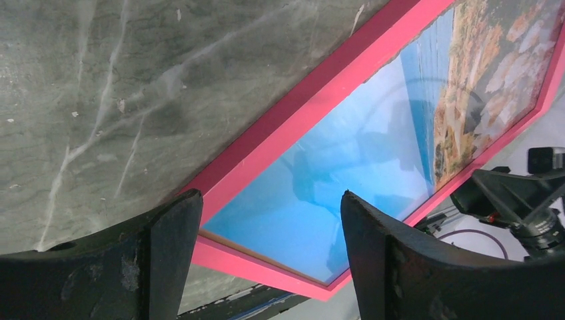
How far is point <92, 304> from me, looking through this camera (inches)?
2.5 inches

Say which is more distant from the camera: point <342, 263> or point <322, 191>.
Point <342, 263>

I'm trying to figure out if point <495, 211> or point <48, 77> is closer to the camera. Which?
Point <48, 77>

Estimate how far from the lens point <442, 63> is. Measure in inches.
9.7 inches

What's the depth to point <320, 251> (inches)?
13.3 inches

